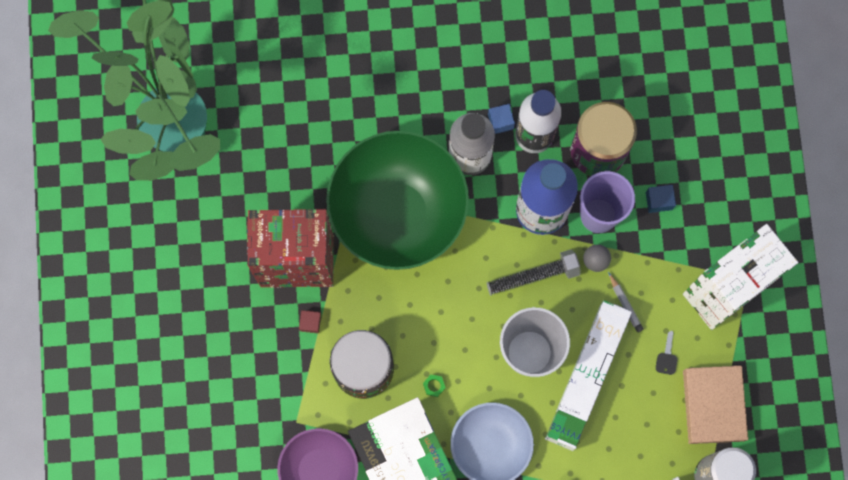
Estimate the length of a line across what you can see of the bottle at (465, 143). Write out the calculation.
Real span ≈ 5.3 cm
Endpoints: (450, 142), (492, 145)
Span in pixels = √((492 − 450)² + (145 − 142)²) = 42 px
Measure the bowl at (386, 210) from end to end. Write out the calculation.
Real span ≈ 17.8 cm
Endpoints: (348, 249), (446, 150)
Span in pixels = √((446 − 348)² + (249 − 150)²) = 139 px
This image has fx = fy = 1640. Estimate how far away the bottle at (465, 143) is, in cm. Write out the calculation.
Distance from the camera = focal length × real span ÷ span in pixels = 1640 × 5.3 ÷ 42 = 207.0 cm
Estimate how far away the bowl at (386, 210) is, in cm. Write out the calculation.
Distance from the camera = focal length × real span ÷ span in pixels = 1640 × 17.8 ÷ 139 = 210.0 cm
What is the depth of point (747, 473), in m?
1.943
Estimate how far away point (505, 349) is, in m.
2.042
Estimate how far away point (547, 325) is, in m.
2.054
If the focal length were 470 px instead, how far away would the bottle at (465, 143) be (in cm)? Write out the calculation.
Distance from the camera = focal length × real span ÷ span in pixels = 470 × 5.3 ÷ 42 = 59.3 cm
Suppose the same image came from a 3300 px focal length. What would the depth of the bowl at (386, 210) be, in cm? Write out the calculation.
Distance from the camera = focal length × real span ÷ span in pixels = 3300 × 17.8 ÷ 139 = 422.6 cm
